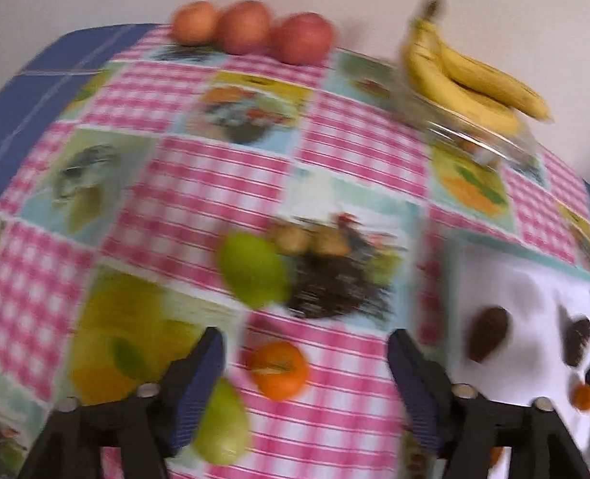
How far into the scene is the spot at (382, 291), counting from the camera in mm?
Answer:
211
Locate the counter with one point.
Answer:
(345, 183)
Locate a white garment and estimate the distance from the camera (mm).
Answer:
white garment not found
Could you check which is nearer to the camera, the spot at (248, 427) or the spot at (301, 337)?
Answer:
spot at (248, 427)
What depth would a depth sensor at the camera report for the checked cloth at pixel (211, 183) in mm?
Answer:
231
